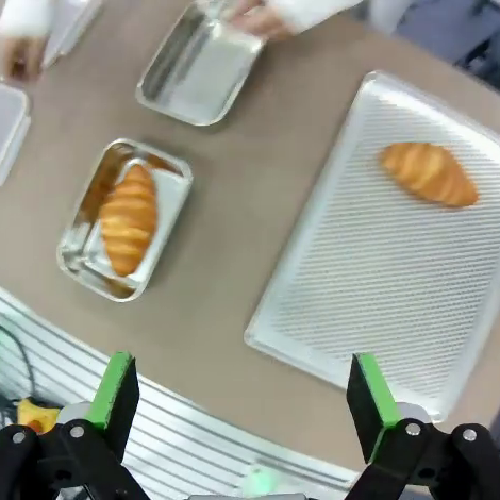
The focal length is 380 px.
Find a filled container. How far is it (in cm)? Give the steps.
Location: (125, 217)
Opposite edges: (91, 289), (154, 149)
Apparent size = √((154 − 91)² + (289 − 149)²) = 154 px
Actual size ≈ 19.1 cm
Distance = focal length × actual size / apparent size = 380 × 19.1 / 154 = 47.1 cm
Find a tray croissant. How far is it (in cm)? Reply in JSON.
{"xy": [427, 173], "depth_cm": 43.2}
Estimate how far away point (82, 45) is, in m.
0.53
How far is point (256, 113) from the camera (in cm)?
49.9
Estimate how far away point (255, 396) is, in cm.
48.8
